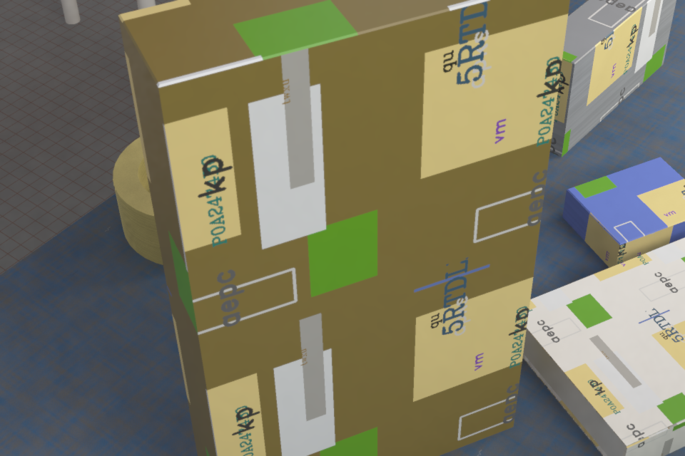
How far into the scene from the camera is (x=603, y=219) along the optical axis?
808 mm

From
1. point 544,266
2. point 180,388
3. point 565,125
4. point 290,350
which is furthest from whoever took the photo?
point 565,125

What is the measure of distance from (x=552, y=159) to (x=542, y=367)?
0.743 ft

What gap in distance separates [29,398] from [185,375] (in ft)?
0.52

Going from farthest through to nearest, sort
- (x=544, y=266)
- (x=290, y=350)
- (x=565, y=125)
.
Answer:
1. (x=565, y=125)
2. (x=544, y=266)
3. (x=290, y=350)

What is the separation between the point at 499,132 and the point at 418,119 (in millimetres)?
49

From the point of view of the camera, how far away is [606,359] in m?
0.71

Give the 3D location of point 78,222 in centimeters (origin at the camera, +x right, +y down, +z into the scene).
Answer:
(-20.1, -0.4, 86.0)

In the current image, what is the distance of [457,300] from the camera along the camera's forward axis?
0.60 metres

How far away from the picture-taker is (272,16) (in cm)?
47.5

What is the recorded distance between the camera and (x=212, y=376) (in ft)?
1.84

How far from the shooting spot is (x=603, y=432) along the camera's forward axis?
0.69 meters

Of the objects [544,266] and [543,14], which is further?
[544,266]

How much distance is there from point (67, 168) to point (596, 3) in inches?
45.61

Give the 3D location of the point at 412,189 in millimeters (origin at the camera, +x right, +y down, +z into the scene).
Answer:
(33, -18, 536)

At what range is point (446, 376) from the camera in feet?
2.12

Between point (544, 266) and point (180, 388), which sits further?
point (544, 266)

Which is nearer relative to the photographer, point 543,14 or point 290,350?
point 543,14

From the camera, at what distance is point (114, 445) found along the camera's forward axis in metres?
0.71

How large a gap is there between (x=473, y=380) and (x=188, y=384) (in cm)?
16.5

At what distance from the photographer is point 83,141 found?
190.9 cm

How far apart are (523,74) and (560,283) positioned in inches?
12.32

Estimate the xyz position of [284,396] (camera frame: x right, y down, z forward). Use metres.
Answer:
(-0.031, 0.089, 0.595)
